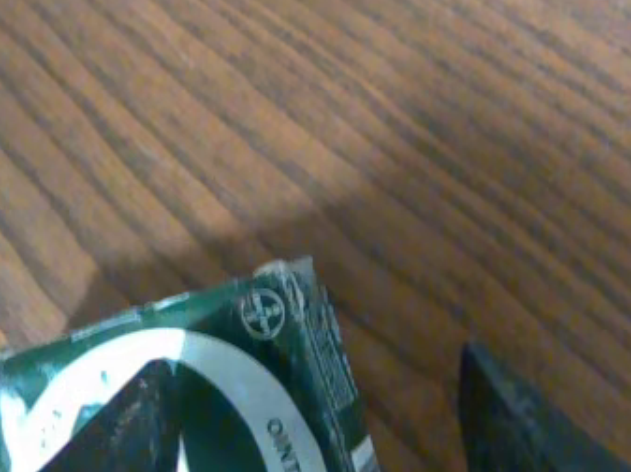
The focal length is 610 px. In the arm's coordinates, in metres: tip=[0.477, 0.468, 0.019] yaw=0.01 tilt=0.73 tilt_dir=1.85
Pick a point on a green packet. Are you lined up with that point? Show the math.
Green packet: pixel (278, 452)
Going straight down, the gripper lands at: (302, 407)
Gap right in the image ≈ -0.003 m
Gap up in the image ≈ -0.006 m
Image right, in the arm's axes = (cos(yaw), sin(yaw)) = (cos(0.01), sin(0.01)) = (1.000, 0.010)
Image up, in the arm's axes = (-sin(yaw), cos(yaw)) = (-0.010, 1.000)
Move = gap right × image right + gap up × image up = -0.003 × (1.000, 0.010) + (-0.006) × (-0.010, 1.000) = (-0.003, -0.006) m
Target = tip + move = (0.477, 0.468) + (-0.003, -0.006) = (0.474, 0.462) m
Length of the move = √((-0.003)² + (-0.006)²) = 0.007 m
Lined up (within 0.02 m)? 0.007 < 0.02, so yes
